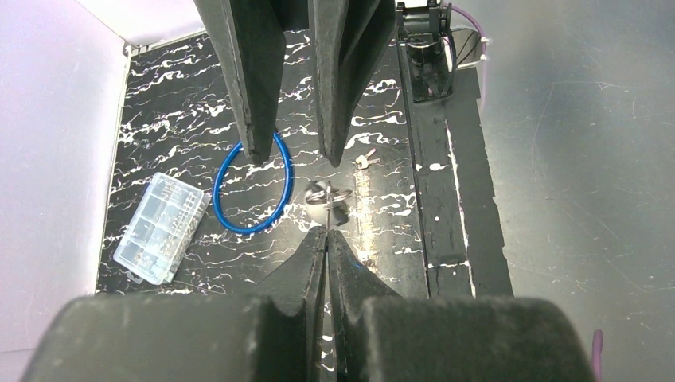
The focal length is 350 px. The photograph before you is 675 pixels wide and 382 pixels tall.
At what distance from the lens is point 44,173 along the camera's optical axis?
0.704 m

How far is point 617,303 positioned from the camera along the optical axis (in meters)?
0.462

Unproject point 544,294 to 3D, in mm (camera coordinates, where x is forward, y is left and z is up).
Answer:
(491, -307, -145)

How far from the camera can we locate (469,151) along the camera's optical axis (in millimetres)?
580

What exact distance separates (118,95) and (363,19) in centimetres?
97.2

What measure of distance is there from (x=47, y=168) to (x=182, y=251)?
342 mm

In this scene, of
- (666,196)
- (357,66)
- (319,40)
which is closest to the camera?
(319,40)

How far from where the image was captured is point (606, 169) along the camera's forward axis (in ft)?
1.676

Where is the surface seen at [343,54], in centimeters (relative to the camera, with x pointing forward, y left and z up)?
(12.2, -0.4, 5.0)

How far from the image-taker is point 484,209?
0.547m

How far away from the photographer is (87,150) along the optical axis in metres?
0.806

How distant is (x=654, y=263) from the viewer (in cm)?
46.3

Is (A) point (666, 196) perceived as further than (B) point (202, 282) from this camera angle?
No

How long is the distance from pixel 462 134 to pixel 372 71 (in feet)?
1.594

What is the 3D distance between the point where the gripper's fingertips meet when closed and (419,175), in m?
0.477

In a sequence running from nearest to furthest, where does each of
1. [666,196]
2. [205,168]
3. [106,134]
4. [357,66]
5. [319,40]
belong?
[319,40] → [357,66] → [666,196] → [205,168] → [106,134]

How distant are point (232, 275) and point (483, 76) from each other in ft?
1.929

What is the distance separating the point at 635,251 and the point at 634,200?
0.074m

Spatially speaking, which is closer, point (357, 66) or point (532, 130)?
point (357, 66)

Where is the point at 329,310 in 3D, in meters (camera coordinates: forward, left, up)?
(0.582, 0.003, -0.197)

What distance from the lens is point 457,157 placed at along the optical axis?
1.916 feet

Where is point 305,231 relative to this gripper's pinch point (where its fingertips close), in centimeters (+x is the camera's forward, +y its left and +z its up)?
(48.2, 4.5, -5.1)

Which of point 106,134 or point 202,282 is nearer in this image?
point 202,282

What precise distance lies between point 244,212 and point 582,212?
57.2cm

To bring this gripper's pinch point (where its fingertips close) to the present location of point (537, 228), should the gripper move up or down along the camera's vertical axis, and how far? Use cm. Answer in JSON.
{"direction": "down", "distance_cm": 3.5}

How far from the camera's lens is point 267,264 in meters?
0.637

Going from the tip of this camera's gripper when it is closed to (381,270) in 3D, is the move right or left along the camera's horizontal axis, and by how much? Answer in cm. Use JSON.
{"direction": "right", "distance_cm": 8.6}
